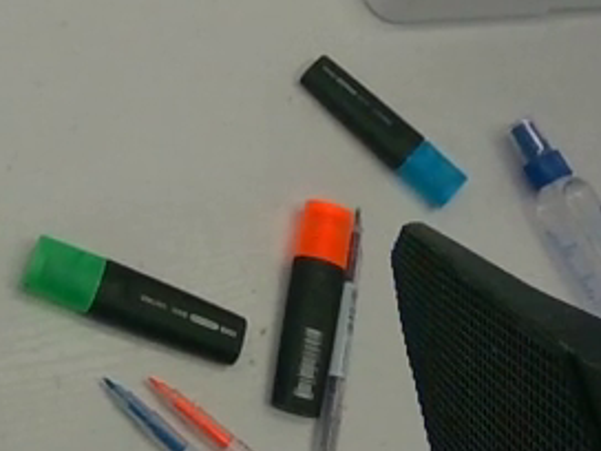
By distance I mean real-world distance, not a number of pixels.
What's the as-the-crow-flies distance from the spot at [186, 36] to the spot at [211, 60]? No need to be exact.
Approximately 2 cm.
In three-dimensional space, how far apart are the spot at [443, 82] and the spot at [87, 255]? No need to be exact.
Approximately 25 cm.
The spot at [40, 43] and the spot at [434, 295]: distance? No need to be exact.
Approximately 34 cm.
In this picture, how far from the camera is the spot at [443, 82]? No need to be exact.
Approximately 53 cm.
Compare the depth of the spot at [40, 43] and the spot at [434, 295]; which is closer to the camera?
The spot at [434, 295].
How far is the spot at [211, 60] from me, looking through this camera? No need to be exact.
Approximately 46 cm.
